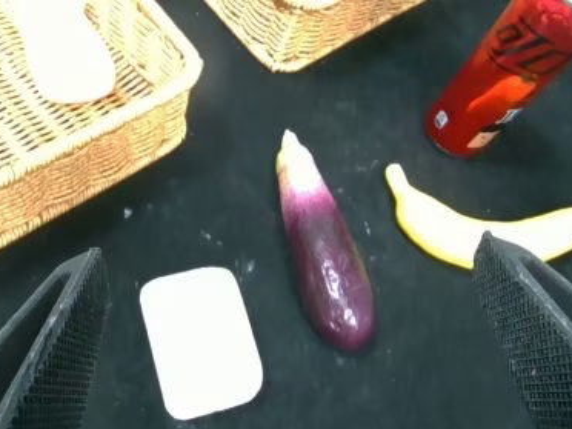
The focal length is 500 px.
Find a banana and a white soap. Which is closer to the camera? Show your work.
Banana: pixel (442, 231), depth ~ 36.4 cm
White soap: pixel (196, 320), depth ~ 29.6 cm
Compare the depths: 29.6 < 36.4
Closer: white soap
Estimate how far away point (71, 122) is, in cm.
34.4
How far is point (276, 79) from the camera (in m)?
0.414
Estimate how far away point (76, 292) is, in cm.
10.2
